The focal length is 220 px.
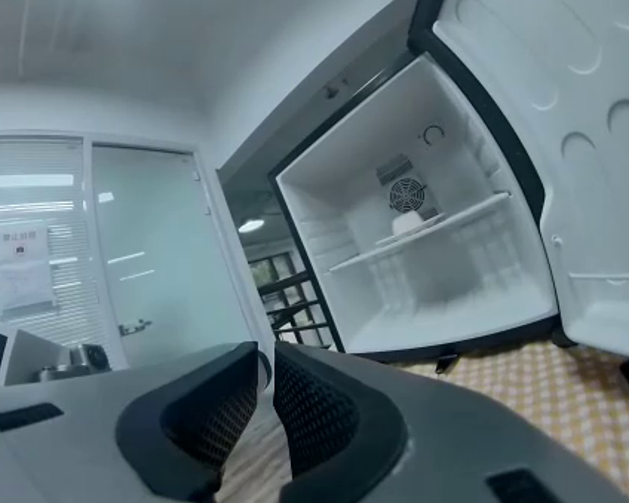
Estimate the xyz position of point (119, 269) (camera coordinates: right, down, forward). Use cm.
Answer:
(-113.2, 12.7, 101.2)

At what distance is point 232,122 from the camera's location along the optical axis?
160.1cm

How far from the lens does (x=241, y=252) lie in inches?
68.53

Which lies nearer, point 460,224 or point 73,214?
point 460,224

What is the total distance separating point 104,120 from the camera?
102.7cm

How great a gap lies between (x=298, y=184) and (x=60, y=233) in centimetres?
135.3

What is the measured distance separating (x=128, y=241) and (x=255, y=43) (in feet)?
5.806

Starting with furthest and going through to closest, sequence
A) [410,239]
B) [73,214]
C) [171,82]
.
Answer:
[171,82]
[73,214]
[410,239]

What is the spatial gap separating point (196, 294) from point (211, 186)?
90.4 centimetres

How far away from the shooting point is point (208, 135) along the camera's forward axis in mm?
1764

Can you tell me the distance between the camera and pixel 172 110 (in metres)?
1.509

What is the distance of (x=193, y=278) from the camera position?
4.590ft

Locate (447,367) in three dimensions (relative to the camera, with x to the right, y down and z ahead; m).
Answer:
(0.226, 0.190, 0.343)

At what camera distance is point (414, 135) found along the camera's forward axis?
0.481 m

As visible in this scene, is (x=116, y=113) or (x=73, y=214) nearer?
(x=73, y=214)

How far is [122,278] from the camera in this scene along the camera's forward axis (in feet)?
3.329

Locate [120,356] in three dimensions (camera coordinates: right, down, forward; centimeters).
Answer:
(-99.1, 59.7, 86.4)

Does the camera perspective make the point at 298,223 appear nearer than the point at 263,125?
Yes

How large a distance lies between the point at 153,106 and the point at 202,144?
1.866 feet

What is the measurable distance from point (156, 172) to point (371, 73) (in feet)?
7.474

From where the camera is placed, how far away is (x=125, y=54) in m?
1.101

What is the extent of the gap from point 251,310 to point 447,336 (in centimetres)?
148.9

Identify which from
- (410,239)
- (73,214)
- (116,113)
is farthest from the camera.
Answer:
(116,113)
